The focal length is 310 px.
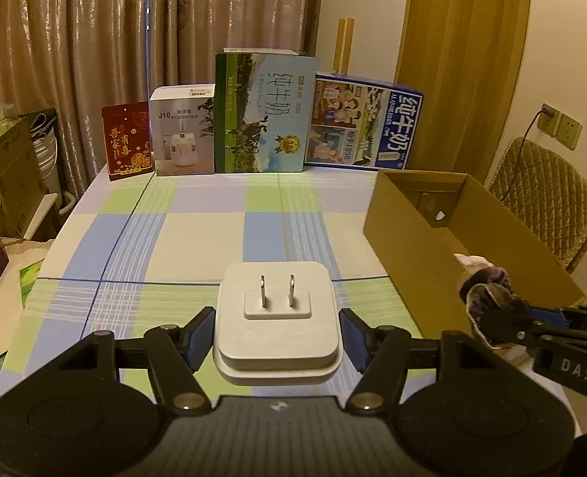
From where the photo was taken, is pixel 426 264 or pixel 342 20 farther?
pixel 342 20

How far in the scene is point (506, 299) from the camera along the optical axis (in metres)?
0.180

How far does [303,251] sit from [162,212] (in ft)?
0.871

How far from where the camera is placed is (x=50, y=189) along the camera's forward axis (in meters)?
1.162

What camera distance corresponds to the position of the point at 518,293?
404mm

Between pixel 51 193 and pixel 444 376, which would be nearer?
pixel 444 376

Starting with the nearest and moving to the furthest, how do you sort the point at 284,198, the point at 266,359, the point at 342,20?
the point at 266,359, the point at 284,198, the point at 342,20

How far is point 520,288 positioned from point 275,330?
1.573ft

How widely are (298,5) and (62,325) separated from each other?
1513 mm

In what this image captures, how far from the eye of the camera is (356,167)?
29.03 inches

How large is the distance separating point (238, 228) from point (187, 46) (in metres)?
1.168

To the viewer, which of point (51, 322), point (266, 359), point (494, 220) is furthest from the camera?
point (494, 220)

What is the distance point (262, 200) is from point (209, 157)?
160 millimetres

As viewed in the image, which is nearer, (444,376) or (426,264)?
(444,376)

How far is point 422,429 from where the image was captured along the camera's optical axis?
4.8 cm

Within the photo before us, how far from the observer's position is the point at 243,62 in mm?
502

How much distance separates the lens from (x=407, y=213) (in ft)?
1.292

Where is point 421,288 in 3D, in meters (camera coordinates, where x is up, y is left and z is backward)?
(-0.066, -0.170, -0.375)

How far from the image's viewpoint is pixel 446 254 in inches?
12.56

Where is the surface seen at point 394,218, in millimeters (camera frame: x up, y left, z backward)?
(30, -148, -429)

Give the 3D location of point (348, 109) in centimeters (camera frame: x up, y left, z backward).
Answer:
(29.2, -12.7, -64.3)

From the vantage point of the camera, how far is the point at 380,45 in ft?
2.392

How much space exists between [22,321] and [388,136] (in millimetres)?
821
